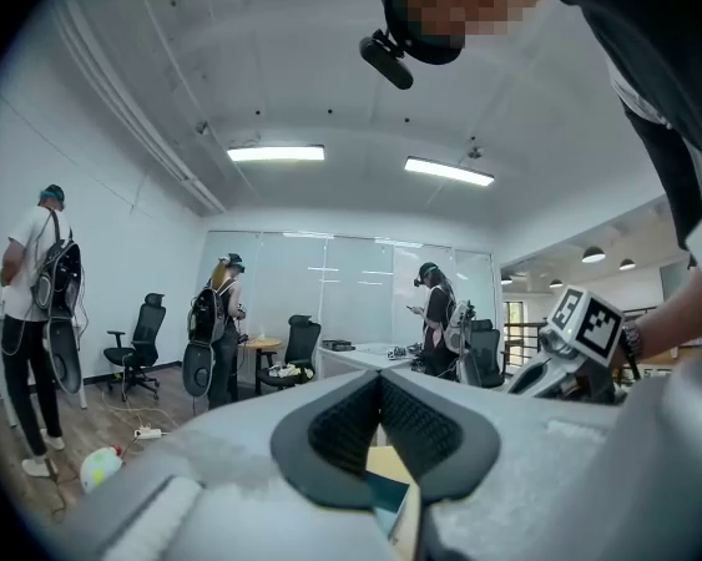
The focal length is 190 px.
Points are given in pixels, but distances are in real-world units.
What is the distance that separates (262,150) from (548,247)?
3.932 m

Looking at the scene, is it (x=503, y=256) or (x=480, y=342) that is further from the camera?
(x=503, y=256)

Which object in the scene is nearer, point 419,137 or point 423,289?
point 419,137

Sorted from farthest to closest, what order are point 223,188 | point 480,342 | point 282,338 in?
point 223,188 > point 282,338 > point 480,342

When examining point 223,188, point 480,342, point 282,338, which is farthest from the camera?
point 223,188

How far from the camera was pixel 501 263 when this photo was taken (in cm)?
278.5

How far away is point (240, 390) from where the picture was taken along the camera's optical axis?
2.116 meters

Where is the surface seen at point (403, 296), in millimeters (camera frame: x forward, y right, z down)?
(2744, 783, 239)

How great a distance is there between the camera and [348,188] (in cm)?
303.2

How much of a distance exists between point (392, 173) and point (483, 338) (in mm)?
2862

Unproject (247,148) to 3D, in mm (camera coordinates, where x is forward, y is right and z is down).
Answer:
(1700, -1175, -1421)

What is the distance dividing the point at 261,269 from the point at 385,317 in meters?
1.982

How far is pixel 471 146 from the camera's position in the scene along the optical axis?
208.8 cm

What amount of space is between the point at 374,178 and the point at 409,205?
0.788 metres

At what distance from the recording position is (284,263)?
2768 mm

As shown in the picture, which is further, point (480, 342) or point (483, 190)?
point (483, 190)

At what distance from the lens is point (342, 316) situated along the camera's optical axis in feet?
8.765

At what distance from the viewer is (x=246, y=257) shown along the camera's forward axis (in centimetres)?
275.9

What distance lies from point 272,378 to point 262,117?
3268mm

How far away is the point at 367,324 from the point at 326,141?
272.6 centimetres

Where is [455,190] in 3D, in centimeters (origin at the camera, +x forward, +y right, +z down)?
(306.1, 199.4, -175.4)

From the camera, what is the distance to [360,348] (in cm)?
206.7

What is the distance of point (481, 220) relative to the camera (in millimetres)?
3025
